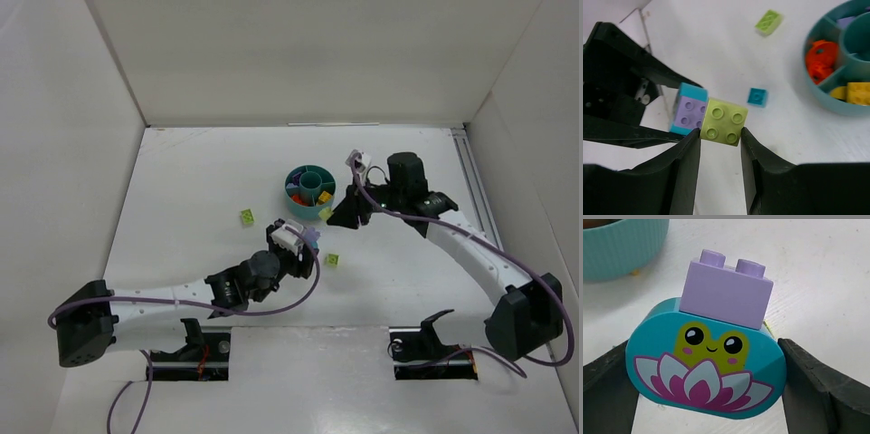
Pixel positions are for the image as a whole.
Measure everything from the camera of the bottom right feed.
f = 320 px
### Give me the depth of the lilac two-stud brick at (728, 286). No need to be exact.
0.11 m from the camera.

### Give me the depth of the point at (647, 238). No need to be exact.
0.29 m from the camera.

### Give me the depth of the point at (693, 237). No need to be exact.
0.37 m from the camera.

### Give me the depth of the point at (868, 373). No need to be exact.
0.32 m from the camera.

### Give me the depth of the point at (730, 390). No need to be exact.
0.13 m from the camera.

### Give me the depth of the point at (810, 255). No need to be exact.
0.38 m from the camera.

